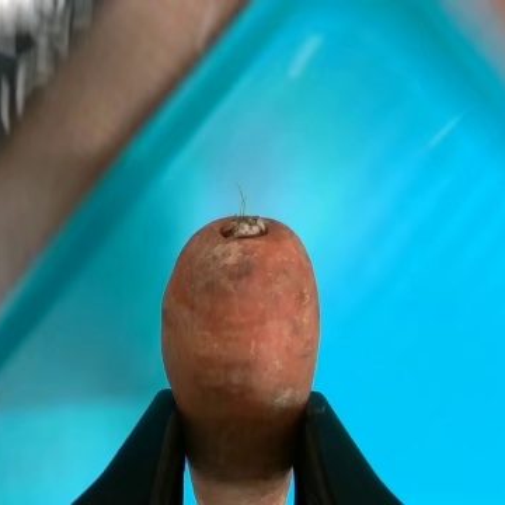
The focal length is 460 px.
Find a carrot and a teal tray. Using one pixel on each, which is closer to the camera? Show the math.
Carrot: pixel (240, 335), depth ~ 7.3 cm
Teal tray: pixel (501, 373), depth ~ 22.8 cm
Depths: 7.3 < 22.8
Answer: carrot
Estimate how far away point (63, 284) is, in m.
0.168
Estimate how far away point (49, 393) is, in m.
0.175
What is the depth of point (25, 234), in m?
0.165
